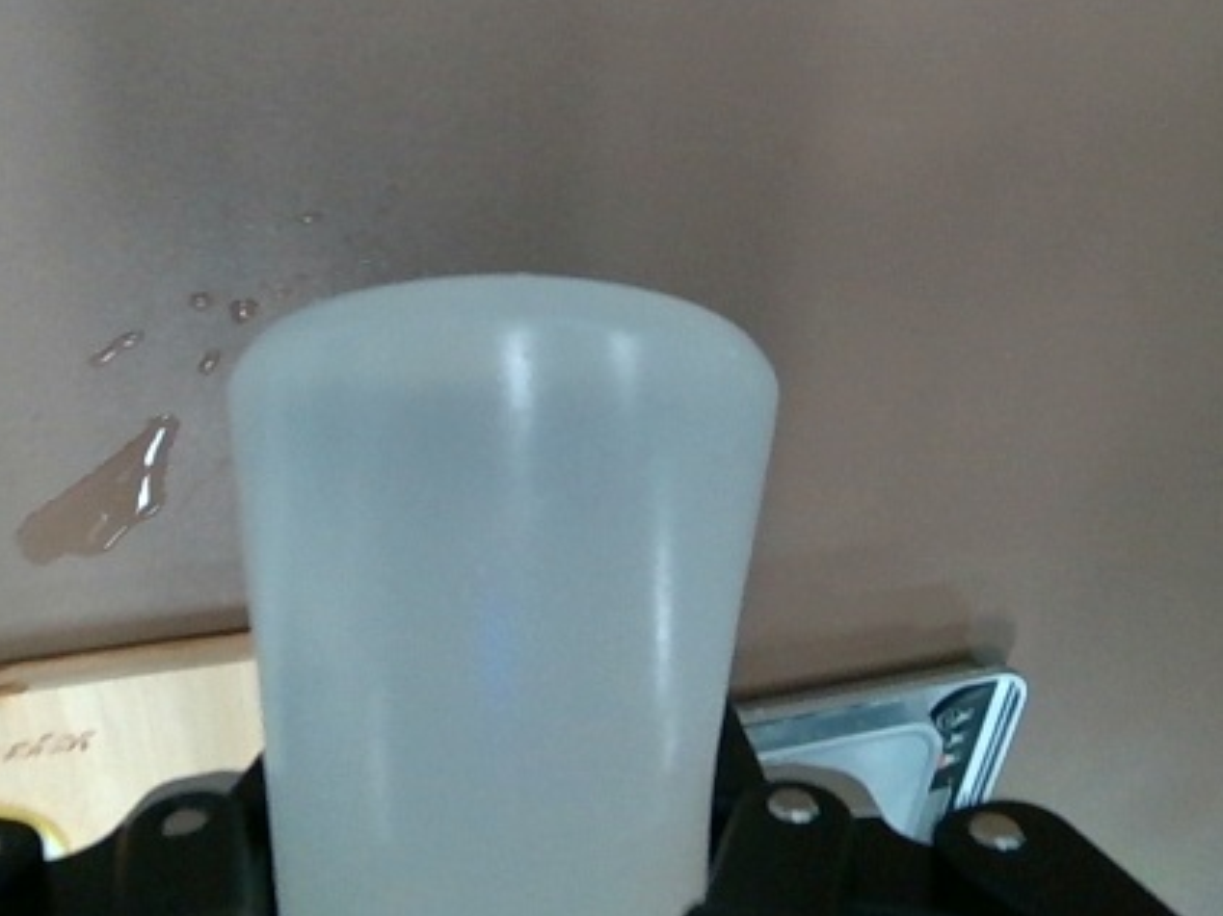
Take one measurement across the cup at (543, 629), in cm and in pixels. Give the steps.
Real size: about 5.1 cm
Edge pixels: (252, 629), (735, 629)
Apparent size = 735 - 252 = 483 px
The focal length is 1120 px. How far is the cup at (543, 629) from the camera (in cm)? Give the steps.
Distance from the camera = focal length * real size / apparent size = 1120 * 5.1 / 483 = 11.8 cm
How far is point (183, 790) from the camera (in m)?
0.122
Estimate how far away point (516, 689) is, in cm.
10.3
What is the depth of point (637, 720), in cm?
10.4
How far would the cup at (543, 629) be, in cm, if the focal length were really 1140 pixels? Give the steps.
Distance from the camera = focal length * real size / apparent size = 1140 * 5.1 / 483 = 12.0 cm
